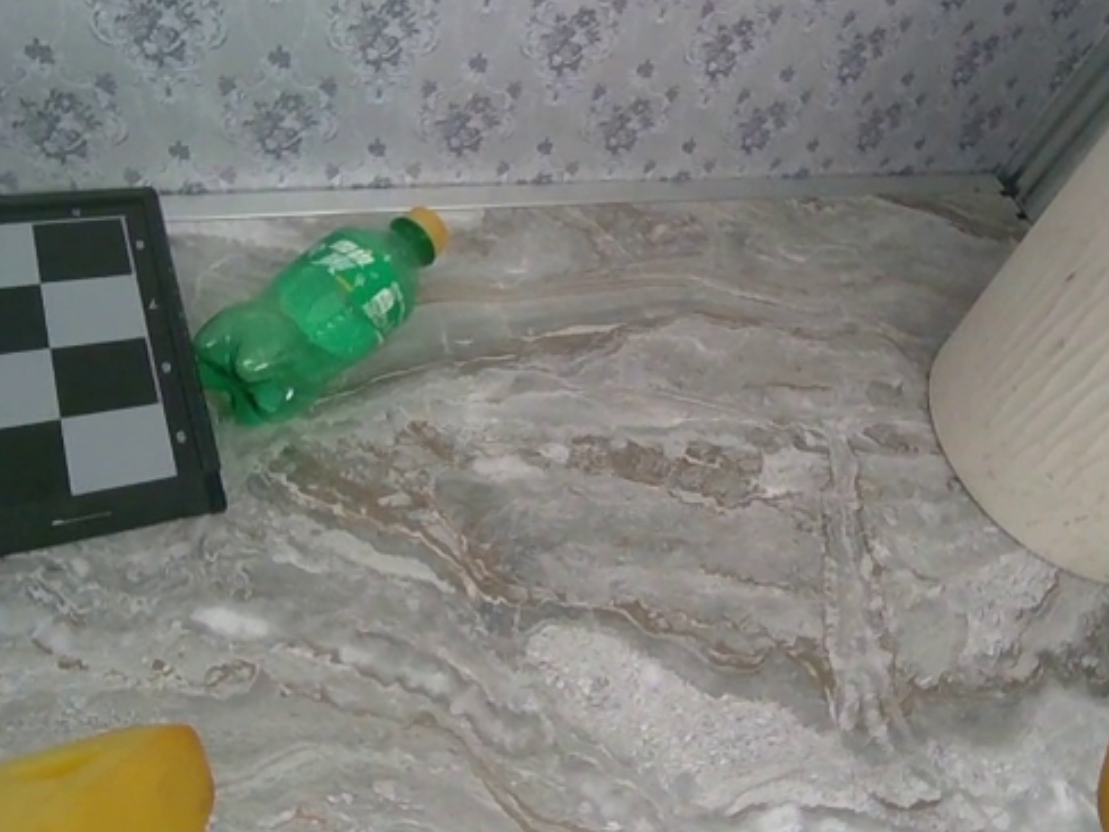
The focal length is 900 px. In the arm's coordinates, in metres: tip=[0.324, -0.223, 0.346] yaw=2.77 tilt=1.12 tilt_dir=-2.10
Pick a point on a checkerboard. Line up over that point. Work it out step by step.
Checkerboard: pixel (14, 369)
Where the gripper would land: below the image
Gap right in the image ≈ -0.212 m
Gap up in the image ≈ 0.232 m
Image right, in the arm's axes = (cos(yaw), sin(yaw)) = (cos(2.77), sin(2.77)) = (-0.932, 0.363)
Image up, in the arm's axes = (-sin(yaw), cos(yaw)) = (-0.363, -0.932)
Move = gap right * image right + gap up * image up = -0.212 * (-0.932, 0.363) + 0.232 * (-0.363, -0.932) = (0.113, -0.293) m
Target = tip + move = (0.324, -0.223) + (0.113, -0.293) = (0.437, -0.516) m
Distance to move = sqrt(0.113^2 + (-0.293)^2) = 0.314 m
Lined up to begin with (within 0.02 m)? 0.314 >= 0.02, so no
